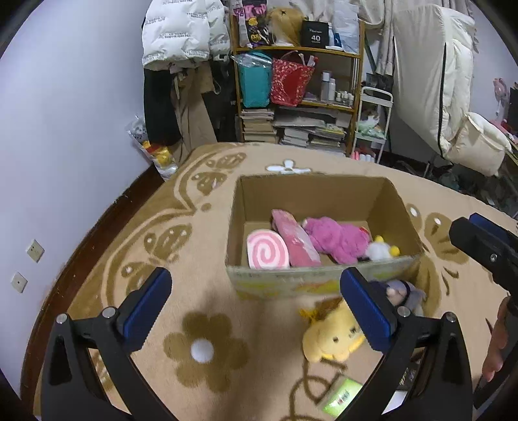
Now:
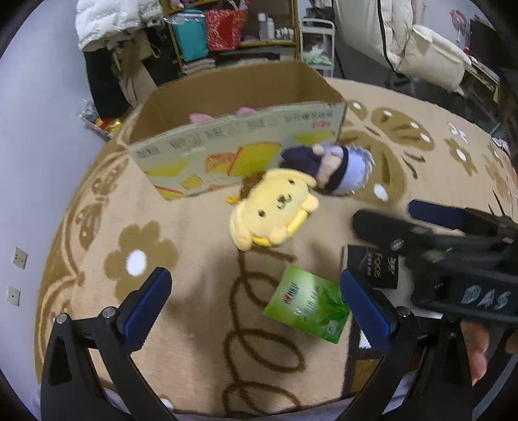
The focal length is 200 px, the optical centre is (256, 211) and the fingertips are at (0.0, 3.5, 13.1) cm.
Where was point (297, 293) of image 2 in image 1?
[347, 398]
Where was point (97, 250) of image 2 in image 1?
[156, 325]
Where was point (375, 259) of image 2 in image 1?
[405, 372]
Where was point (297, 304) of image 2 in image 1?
[345, 404]
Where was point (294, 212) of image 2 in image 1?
[358, 338]
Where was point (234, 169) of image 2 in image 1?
[315, 289]
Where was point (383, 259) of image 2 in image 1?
[408, 371]
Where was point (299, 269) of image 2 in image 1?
[352, 381]
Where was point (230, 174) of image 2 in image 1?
[309, 291]
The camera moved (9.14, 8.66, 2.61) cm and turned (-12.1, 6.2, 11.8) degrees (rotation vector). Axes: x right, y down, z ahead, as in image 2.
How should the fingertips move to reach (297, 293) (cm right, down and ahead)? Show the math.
Same point in image 1: (347, 398)
Lens distortion: too large to triangulate
Depth by eye ≈ 16.1 cm
Right of the camera ≈ 3.6 cm
Down from the camera ≈ 7.2 cm
From the fingertips = (right, down, depth) − fingertips = (3.6, 7.2, 16.1) − (0.0, 3.5, 13.1) = (3.6, 3.7, 3.0) cm
Would closing now pinch that exact spot? no
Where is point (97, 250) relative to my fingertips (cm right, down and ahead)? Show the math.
Same point in image 1: (156, 325)
Lens distortion: too large to triangulate
Depth by eye ≈ 22.8 cm
Right of the camera ≈ -24.2 cm
Down from the camera ≈ 5.9 cm
From the fingertips = (right, down, depth) − fingertips = (-24.2, 5.9, 22.8) − (0.0, 3.5, 13.1) = (-24.2, 2.4, 9.7) cm
Would closing now pinch that exact spot? no
